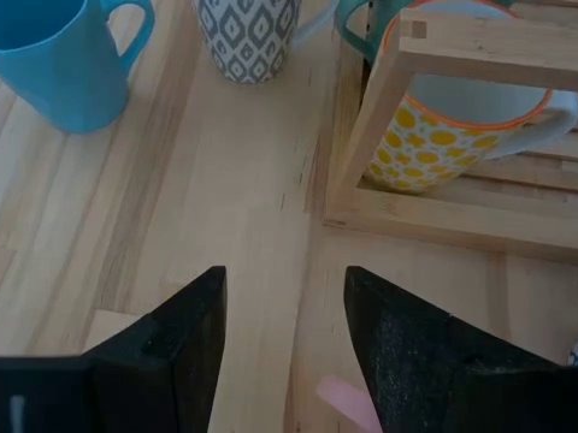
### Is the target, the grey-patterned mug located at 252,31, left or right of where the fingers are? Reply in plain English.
Aligning the TCP with the grey-patterned mug located at 252,31 requires a shift to the left.

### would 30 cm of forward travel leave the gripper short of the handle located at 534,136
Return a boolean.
False

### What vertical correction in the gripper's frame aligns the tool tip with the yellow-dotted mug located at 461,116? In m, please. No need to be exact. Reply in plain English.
For the arm to point straight at the yellow-dotted mug located at 461,116, its up/down shift in the end effector's frame is 0.04 m up.

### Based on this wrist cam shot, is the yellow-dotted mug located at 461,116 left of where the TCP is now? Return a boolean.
False

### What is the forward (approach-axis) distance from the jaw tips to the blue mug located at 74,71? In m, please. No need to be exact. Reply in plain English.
Looking down the gripper's axis, the fingertips are behind the blue mug located at 74,71 by 0.17 m.

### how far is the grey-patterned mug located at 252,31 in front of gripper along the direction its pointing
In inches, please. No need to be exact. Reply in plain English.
Measured along the approach axis, the fingertips are short of the grey-patterned mug located at 252,31 by 8 in.

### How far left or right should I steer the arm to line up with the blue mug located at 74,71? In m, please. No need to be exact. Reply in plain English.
The lateral shift required before the jaws line up with the blue mug located at 74,71 is 0.13 m to the left.

